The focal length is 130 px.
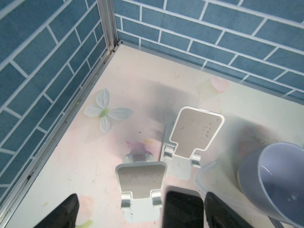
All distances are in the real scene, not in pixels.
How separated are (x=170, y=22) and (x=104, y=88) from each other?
0.24 meters

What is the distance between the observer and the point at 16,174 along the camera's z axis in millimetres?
251

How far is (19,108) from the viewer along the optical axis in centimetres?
22.5

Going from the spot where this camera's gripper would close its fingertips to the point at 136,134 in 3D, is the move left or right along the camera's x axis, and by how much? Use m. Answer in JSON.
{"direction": "left", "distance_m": 0.028}

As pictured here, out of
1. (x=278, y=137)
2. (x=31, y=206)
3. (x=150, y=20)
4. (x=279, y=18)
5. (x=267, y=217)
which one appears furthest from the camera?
(x=150, y=20)

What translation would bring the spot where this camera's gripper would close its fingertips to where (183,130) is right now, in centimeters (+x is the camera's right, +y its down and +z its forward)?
(6.0, -3.1, 12.5)

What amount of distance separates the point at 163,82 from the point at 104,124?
0.627 feet

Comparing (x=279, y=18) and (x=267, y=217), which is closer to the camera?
(x=267, y=217)

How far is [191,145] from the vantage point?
0.747 ft

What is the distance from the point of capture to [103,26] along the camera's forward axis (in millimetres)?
404

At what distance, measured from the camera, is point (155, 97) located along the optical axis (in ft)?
1.13

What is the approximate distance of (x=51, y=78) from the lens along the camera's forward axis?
10.96 inches

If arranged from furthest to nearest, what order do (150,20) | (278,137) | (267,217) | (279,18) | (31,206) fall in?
(150,20), (278,137), (279,18), (267,217), (31,206)

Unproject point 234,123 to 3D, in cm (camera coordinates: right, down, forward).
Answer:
(20.3, 2.5, 33.6)

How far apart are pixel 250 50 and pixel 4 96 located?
53.3cm

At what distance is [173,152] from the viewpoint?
24.3cm

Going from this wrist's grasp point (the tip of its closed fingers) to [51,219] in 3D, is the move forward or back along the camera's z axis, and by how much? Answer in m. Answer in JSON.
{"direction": "back", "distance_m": 0.029}

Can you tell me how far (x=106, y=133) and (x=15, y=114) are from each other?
17.2 cm

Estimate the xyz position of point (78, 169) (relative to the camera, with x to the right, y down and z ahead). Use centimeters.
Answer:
(-15.5, 10.9, 24.8)

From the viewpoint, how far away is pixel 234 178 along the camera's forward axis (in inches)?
10.94

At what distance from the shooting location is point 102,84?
0.35 m

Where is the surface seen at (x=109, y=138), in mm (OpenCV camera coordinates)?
(-99, 54, 284)

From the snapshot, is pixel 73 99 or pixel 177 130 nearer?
pixel 177 130

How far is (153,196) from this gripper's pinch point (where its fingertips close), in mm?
141

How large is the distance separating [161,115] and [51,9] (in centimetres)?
29.5

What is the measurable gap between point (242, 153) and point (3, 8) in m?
0.49

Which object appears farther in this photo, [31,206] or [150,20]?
[150,20]
